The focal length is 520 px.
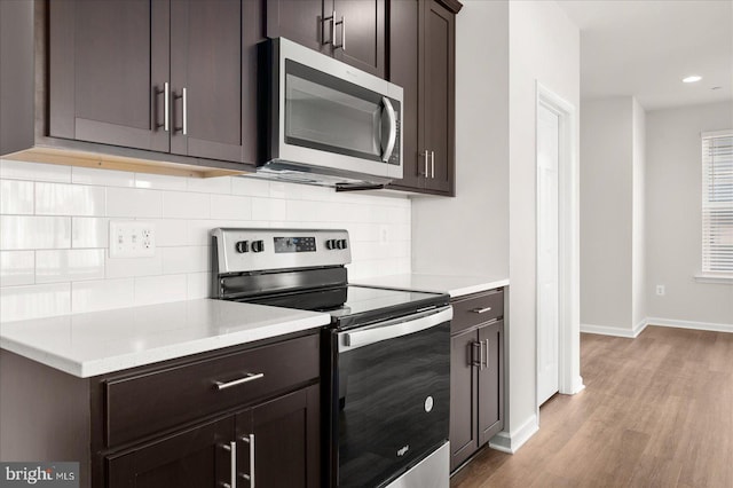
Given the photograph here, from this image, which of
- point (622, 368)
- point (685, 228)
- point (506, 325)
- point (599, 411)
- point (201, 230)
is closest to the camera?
point (201, 230)

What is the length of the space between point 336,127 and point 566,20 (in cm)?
237

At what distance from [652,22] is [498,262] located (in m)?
2.26

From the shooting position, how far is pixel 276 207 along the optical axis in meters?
2.21

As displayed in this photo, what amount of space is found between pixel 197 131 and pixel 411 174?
1.23 m

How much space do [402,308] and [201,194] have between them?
2.80 feet

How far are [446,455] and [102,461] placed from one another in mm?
1474

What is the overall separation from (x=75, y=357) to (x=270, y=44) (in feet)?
3.83

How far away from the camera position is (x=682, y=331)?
19.1 ft

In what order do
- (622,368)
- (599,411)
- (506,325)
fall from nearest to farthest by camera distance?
1. (506,325)
2. (599,411)
3. (622,368)

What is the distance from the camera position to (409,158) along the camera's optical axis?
8.29ft

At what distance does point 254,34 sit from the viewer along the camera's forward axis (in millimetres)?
1724

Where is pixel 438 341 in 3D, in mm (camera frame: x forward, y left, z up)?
(2082, -288, -394)

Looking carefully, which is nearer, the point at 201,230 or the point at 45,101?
the point at 45,101

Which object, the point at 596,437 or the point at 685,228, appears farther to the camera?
the point at 685,228

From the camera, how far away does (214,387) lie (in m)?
1.24

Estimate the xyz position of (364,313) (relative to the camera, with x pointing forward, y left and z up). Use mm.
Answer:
(1694, 6, -227)

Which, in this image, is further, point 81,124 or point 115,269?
point 115,269

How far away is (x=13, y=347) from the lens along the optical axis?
121cm

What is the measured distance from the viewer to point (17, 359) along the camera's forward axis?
49.8 inches

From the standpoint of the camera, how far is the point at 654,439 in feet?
9.34

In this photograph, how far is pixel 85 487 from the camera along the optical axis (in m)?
1.04

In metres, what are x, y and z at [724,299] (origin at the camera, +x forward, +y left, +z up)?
(5.77, -3.99, -0.62)
